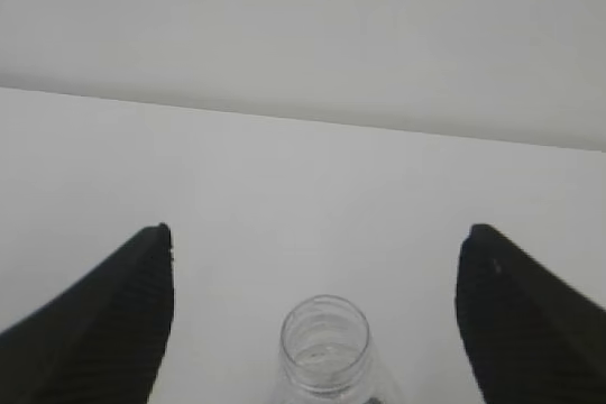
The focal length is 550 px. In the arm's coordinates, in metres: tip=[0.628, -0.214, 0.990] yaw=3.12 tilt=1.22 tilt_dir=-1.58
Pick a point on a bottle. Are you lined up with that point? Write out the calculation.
Bottle: pixel (332, 377)
Where the gripper would land if it went straight down: (312, 383)
Gap right in the picture ≈ 0.006 m
Gap up in the picture ≈ 0.002 m
Picture right, in the arm's axes = (cos(yaw), sin(yaw)) = (cos(3.12), sin(3.12)) = (-1.000, 0.022)
Picture up, in the arm's axes = (-sin(yaw), cos(yaw)) = (-0.022, -1.000)
Move = gap right * picture right + gap up * picture up = 0.006 * (-1.000, 0.022) + 0.002 * (-0.022, -1.000) = (-0.006, -0.002) m
New position = tip + move = (0.628, -0.214) + (-0.006, -0.002) = (0.622, -0.216) m
Distance to move = sqrt((-0.006)^2 + (-0.002)^2) = 0.006 m
Lined up (within 0.02 m)? 0.006 < 0.02, so yes
